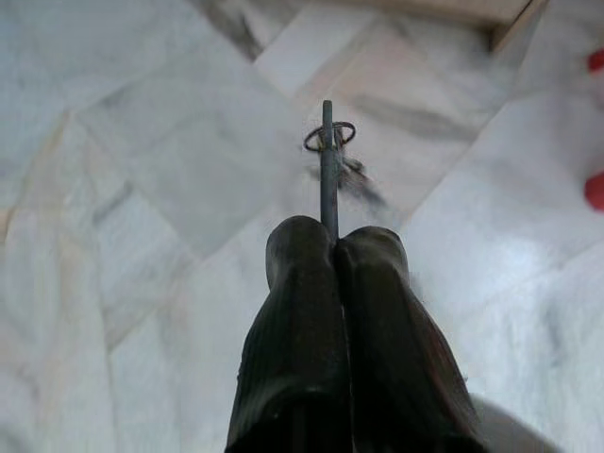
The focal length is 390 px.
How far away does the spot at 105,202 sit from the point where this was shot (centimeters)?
71.8 cm.
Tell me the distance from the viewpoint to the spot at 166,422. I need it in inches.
24.8 in.
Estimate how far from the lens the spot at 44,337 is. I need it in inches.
25.7 in.
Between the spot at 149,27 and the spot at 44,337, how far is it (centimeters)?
64.9 cm.
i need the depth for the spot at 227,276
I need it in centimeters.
68.0 cm.
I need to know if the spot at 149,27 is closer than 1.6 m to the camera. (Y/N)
Y.
